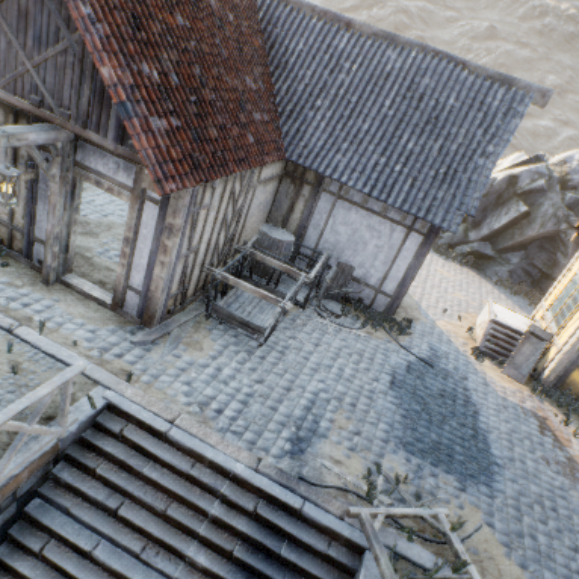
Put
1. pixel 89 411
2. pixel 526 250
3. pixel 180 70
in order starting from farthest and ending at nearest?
pixel 526 250 > pixel 180 70 > pixel 89 411

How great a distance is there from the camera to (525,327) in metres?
14.2

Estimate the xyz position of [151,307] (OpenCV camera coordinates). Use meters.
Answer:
(-2.59, 0.37, 8.88)

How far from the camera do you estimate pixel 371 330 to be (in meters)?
12.4

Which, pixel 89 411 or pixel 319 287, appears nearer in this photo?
pixel 89 411

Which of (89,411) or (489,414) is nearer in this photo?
(89,411)

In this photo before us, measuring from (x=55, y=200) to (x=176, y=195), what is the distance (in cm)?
227

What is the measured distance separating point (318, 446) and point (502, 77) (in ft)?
31.6

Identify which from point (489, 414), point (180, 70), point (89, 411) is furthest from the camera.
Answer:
point (489, 414)

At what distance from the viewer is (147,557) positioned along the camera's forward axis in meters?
6.13

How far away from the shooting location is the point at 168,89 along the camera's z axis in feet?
25.9

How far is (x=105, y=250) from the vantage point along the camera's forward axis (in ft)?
36.5

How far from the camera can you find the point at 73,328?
327 inches

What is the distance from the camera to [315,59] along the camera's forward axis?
1257 cm

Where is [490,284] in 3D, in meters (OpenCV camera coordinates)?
(7.68, -0.07, 19.32)

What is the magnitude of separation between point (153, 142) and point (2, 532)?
5760mm

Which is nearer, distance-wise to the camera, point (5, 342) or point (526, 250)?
point (5, 342)

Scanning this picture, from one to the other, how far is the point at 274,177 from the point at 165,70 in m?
4.46

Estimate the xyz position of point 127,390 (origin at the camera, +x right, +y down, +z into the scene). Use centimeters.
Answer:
(-257, 162, 738)

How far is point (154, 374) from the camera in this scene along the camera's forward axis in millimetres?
8032

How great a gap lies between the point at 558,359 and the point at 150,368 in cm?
1017

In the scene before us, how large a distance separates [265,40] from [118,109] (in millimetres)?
7233

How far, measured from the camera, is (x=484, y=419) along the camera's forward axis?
34.6 feet
